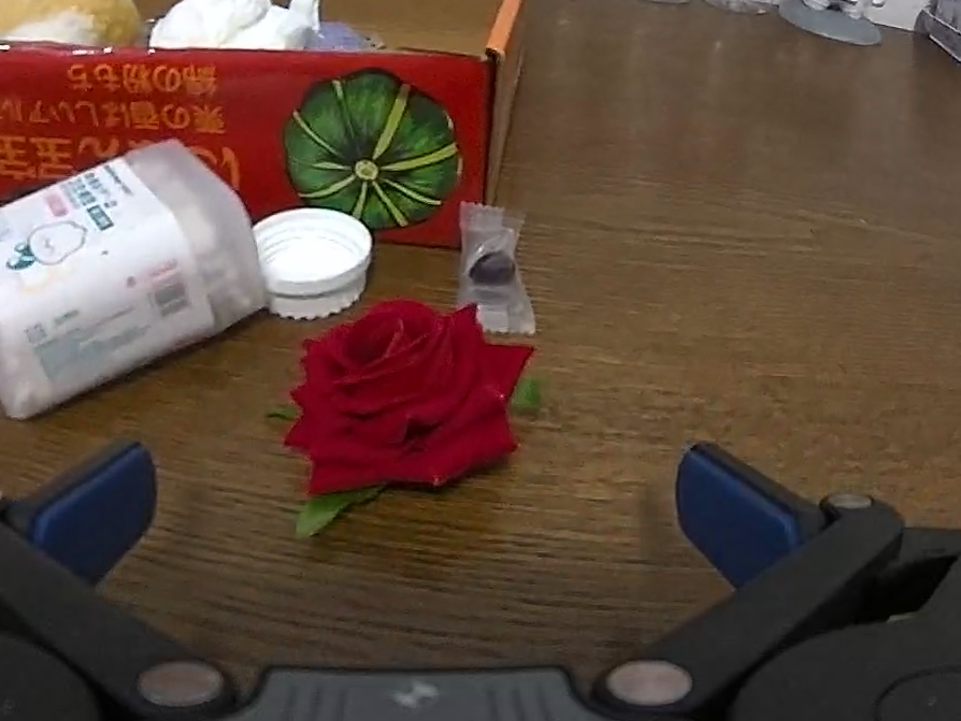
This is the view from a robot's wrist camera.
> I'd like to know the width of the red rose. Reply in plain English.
The real-world width of the red rose is close to 53 mm.
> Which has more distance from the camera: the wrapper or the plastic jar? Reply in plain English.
When the plastic jar and the wrapper are compared by camera distance, the farther is the wrapper.
